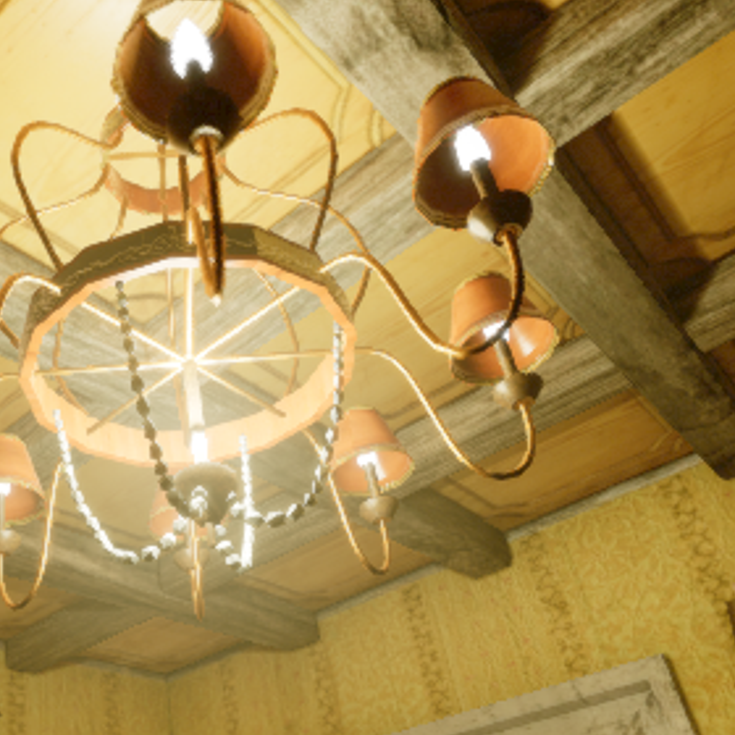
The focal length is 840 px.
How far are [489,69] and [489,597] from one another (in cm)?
207

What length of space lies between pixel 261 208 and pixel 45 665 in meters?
2.26

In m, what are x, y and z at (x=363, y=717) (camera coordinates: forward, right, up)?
(3.07, -0.02, -1.32)

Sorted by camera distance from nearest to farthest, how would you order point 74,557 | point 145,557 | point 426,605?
point 145,557 → point 74,557 → point 426,605

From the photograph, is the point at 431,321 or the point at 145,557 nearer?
the point at 145,557

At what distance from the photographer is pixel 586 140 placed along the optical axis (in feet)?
5.62

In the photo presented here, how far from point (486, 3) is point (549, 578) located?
6.60 feet

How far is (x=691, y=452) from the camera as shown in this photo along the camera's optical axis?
113 inches

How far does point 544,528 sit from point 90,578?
61.3 inches

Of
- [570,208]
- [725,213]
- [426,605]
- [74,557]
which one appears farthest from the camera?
[426,605]

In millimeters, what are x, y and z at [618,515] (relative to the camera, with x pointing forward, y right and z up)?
(2905, 785, -503)

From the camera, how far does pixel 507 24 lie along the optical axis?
58.1 inches

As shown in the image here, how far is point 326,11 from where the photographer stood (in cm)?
123

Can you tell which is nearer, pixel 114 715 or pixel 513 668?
pixel 513 668

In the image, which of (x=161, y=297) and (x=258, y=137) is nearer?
(x=258, y=137)

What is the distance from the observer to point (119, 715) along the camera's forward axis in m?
3.32

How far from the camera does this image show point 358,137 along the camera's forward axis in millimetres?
1568

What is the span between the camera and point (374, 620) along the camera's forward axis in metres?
3.22

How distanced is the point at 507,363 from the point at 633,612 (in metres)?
1.77

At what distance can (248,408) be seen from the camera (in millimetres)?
2005

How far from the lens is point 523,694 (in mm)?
2752

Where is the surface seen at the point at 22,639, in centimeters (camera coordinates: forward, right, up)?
(297, -133, -105)

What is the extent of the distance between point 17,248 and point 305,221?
1.81 feet
